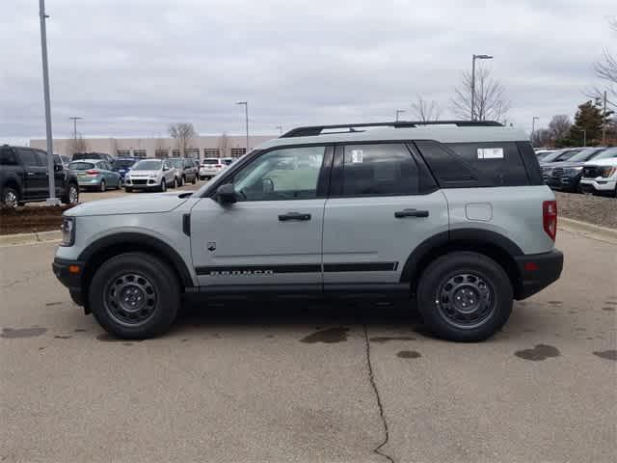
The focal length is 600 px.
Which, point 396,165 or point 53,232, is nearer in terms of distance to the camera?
point 396,165

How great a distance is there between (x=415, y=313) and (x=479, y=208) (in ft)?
5.06

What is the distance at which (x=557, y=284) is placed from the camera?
24.4 ft

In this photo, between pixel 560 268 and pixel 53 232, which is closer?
pixel 560 268

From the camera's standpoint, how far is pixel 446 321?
5.16m

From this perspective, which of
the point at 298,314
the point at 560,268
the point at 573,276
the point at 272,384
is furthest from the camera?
the point at 573,276

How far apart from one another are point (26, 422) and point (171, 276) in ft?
6.10

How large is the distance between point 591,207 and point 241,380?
40.1 ft

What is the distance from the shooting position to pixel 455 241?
5188mm

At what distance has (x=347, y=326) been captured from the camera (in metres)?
5.72

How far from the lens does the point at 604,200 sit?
49.8 feet

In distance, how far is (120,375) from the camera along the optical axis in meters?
4.47

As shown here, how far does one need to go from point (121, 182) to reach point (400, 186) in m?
26.4

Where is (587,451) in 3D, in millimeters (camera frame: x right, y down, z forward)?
(1516, 1197, 3254)

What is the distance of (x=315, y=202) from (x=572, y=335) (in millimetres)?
2604

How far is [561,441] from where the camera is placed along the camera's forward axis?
133 inches

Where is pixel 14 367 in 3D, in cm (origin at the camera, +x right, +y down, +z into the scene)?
(-229, 106, 467)

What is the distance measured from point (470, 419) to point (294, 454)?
1141 mm

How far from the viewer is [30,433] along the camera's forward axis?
3545 millimetres

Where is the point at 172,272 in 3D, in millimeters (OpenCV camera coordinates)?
(-1215, 365, 5332)

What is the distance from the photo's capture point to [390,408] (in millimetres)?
3832

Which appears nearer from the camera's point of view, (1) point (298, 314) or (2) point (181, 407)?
(2) point (181, 407)

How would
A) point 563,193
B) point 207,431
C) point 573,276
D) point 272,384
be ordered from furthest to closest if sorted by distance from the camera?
point 563,193 > point 573,276 > point 272,384 > point 207,431
